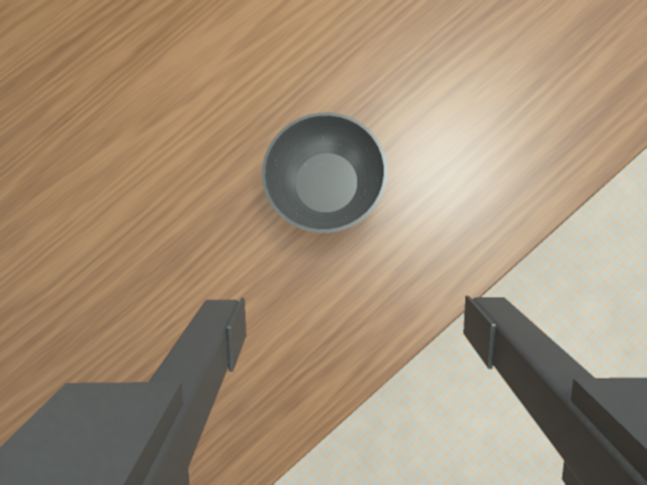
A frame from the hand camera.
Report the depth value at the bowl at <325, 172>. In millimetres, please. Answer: 455mm
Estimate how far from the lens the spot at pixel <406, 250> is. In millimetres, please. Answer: 441mm
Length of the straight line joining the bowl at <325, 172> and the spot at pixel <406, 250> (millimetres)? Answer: 106mm
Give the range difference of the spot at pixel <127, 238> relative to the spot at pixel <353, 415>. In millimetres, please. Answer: -835mm
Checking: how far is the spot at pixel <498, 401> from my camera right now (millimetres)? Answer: 1278mm
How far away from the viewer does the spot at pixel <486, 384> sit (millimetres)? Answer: 1288mm
